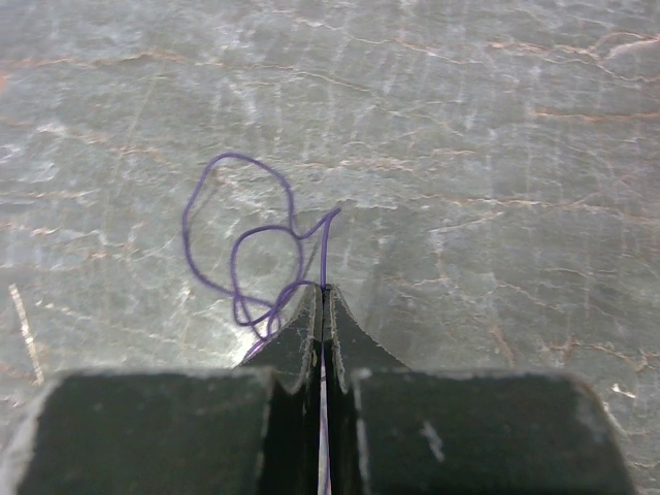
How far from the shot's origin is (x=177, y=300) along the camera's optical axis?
207 millimetres

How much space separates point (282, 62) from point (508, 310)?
0.18m

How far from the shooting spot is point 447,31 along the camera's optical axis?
22.0 centimetres

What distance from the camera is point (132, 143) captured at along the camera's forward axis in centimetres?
23.0

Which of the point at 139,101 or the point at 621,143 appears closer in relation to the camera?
the point at 621,143

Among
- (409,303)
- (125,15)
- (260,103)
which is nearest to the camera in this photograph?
(409,303)

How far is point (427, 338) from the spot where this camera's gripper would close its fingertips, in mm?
66

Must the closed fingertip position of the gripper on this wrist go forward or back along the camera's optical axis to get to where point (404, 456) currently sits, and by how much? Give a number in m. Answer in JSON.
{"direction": "back", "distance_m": 0.109}

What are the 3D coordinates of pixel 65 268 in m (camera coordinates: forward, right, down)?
(0.219, -0.144, 0.011)

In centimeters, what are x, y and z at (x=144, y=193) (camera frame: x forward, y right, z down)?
(22.2, -10.1, -3.0)

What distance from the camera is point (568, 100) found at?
0.20 meters

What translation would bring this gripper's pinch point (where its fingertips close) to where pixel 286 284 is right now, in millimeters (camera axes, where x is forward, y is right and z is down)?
(52, -19, 0)

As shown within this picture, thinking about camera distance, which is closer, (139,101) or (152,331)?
(152,331)

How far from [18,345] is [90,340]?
42mm

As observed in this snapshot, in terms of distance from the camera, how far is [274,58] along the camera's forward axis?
23.0cm

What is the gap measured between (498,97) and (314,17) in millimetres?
114

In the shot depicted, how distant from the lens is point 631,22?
0.21 m

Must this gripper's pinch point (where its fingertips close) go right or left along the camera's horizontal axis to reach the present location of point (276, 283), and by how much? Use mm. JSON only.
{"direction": "left", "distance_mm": 23}

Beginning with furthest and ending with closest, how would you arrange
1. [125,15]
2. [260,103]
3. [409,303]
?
1. [125,15]
2. [260,103]
3. [409,303]

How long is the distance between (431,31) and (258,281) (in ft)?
0.54

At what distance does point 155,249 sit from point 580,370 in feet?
0.70

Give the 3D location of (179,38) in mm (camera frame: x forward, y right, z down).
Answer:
(241, -89, -126)

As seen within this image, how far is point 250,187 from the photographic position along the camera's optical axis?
0.21 metres

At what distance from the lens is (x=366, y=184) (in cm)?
20.7

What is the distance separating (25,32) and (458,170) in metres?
0.28

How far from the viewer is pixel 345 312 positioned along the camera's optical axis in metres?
0.12

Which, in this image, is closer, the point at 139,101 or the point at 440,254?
the point at 440,254
